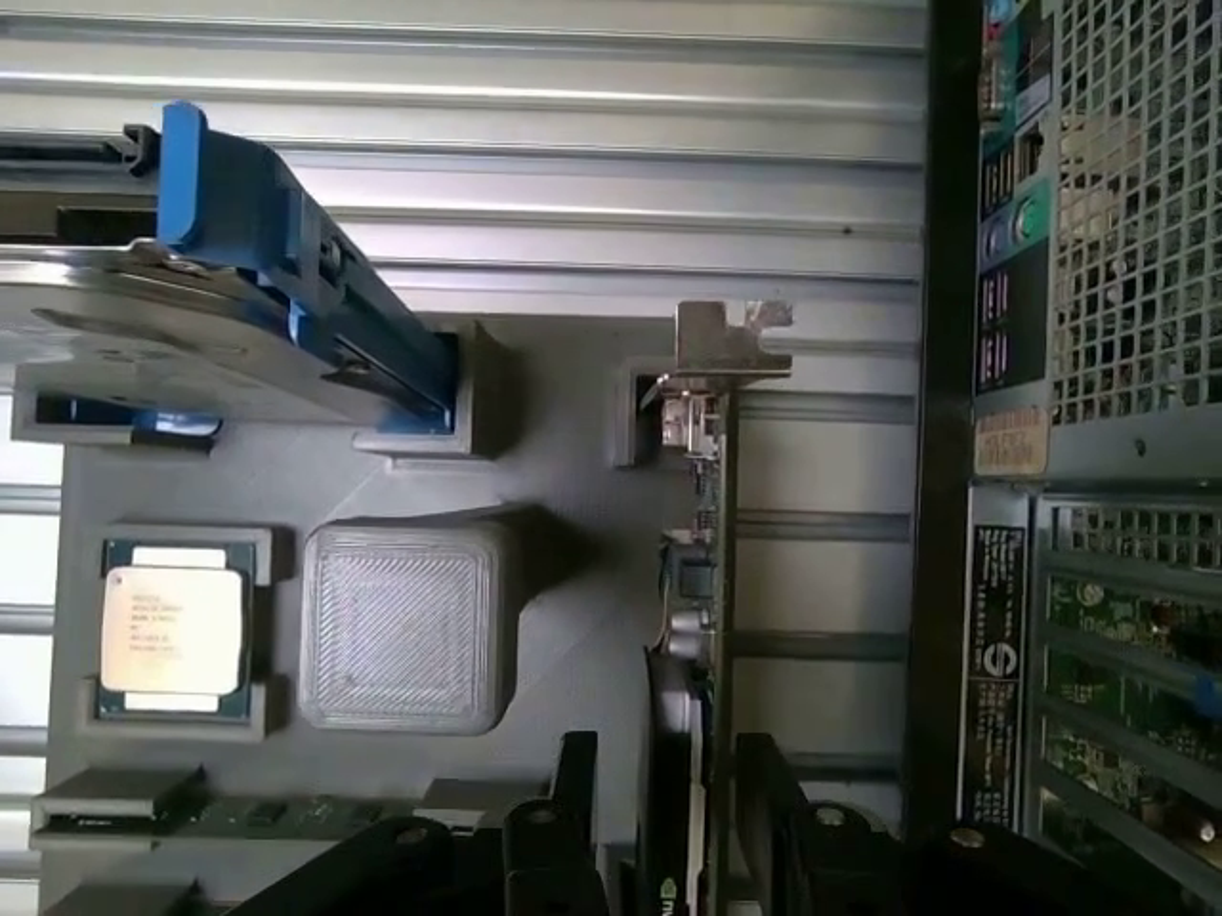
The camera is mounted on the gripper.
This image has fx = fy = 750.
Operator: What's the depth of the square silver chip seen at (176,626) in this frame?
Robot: Roughly 22.5 centimetres
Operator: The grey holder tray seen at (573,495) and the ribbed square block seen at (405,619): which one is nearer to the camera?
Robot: The ribbed square block
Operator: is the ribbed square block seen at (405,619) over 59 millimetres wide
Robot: No
